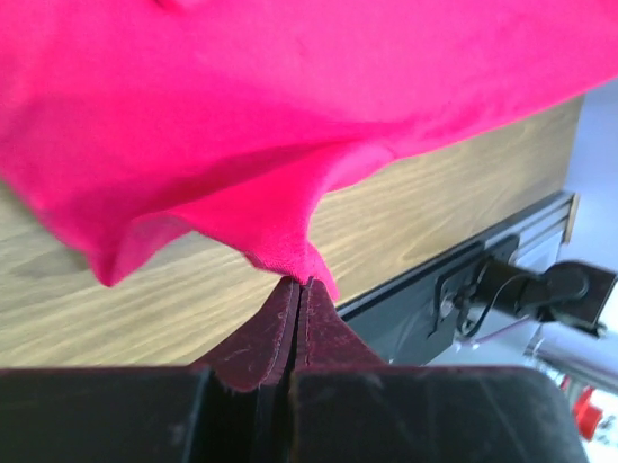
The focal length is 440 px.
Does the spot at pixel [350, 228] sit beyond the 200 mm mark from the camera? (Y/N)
Y
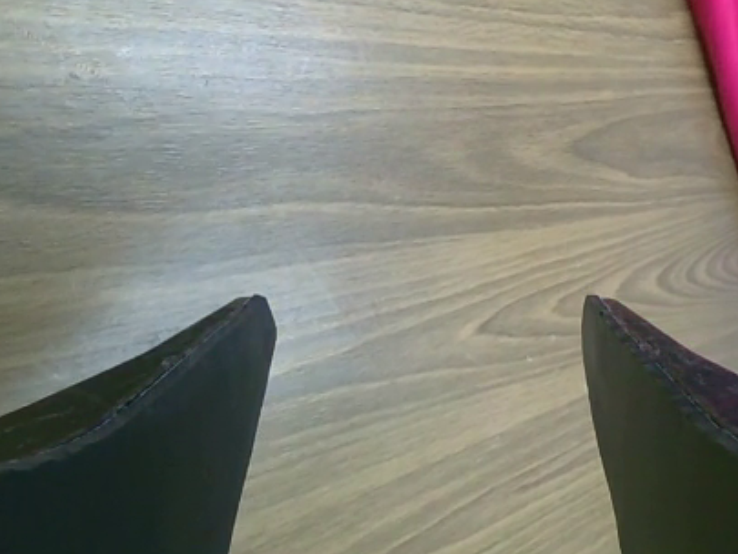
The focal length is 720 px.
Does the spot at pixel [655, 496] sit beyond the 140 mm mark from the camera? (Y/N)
N
